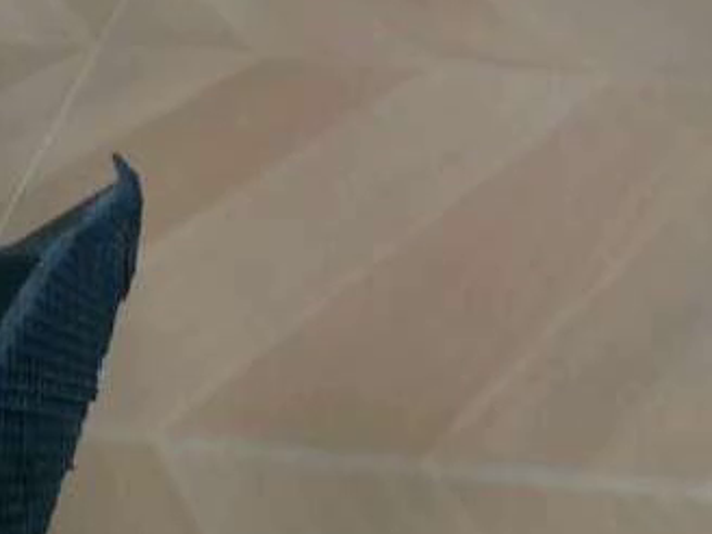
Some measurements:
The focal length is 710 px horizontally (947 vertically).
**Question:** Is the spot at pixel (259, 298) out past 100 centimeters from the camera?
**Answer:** No.

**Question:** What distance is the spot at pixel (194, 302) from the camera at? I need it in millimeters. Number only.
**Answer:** 604

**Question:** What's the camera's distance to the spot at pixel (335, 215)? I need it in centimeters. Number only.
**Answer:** 66.2

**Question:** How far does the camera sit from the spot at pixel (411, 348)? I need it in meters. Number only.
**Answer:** 0.572

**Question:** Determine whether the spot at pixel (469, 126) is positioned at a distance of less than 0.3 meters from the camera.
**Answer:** No.

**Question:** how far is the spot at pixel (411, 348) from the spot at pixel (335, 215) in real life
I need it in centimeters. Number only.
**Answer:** 13.9

